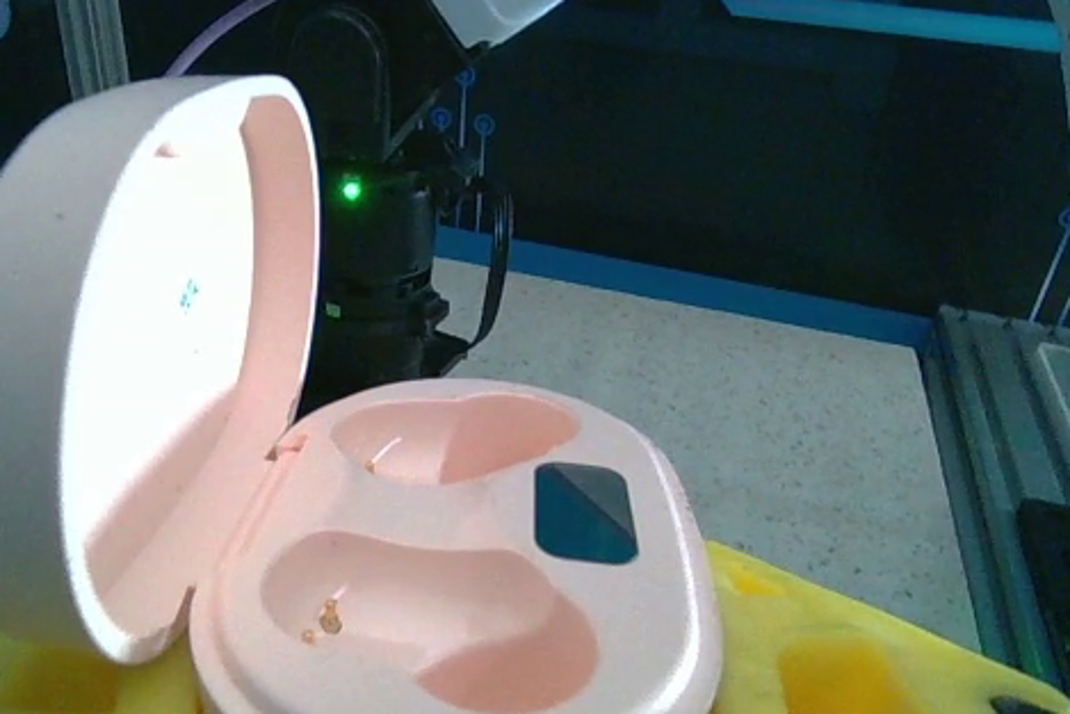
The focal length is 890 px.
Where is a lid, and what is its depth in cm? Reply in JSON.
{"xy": [119, 375], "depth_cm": 7.4}
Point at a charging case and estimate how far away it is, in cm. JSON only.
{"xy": [434, 589], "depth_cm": 6.9}
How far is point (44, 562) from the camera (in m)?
0.049
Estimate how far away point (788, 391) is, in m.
0.569
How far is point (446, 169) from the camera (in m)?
0.360
